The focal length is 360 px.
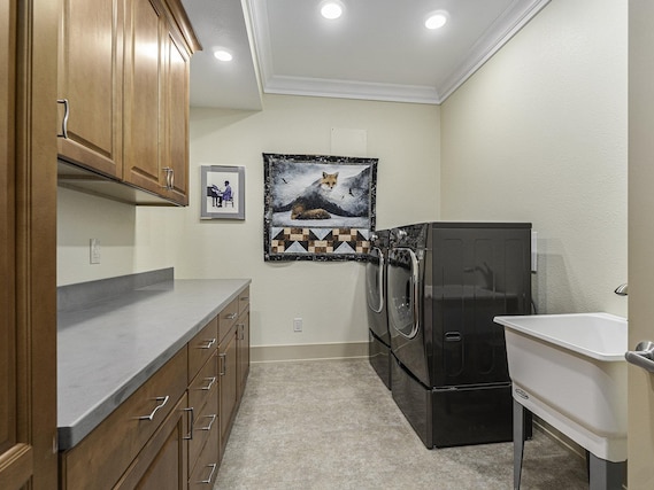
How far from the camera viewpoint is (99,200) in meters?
1.96

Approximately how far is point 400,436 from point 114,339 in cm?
170

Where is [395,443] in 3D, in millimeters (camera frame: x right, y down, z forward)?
(399, 1143, 2031)

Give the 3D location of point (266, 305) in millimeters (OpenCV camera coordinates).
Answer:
(-576, 580, 3415)

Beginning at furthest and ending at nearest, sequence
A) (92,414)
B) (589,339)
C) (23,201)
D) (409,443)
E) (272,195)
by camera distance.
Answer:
(272,195), (409,443), (589,339), (92,414), (23,201)

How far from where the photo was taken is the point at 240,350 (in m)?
2.40

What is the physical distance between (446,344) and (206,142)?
271 centimetres

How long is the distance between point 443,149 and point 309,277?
6.10 feet

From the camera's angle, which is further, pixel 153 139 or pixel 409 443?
pixel 409 443

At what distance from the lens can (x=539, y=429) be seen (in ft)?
7.01

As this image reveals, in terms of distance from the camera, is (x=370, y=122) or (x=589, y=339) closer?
(x=589, y=339)

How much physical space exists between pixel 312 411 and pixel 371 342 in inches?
41.2

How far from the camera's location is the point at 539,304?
7.19ft

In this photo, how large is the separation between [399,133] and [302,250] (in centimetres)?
153

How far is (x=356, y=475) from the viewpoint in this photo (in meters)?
1.76

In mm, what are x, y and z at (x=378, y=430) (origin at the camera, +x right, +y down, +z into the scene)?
(320, 1142, 2171)

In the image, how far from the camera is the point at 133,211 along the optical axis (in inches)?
97.6

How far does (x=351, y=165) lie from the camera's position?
3.47 m

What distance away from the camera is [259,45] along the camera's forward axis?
267cm

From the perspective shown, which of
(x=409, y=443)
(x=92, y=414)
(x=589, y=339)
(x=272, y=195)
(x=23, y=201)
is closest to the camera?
(x=23, y=201)

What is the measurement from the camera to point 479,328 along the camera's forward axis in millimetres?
1968

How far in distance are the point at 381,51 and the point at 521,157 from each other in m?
1.40

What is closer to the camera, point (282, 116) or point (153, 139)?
point (153, 139)
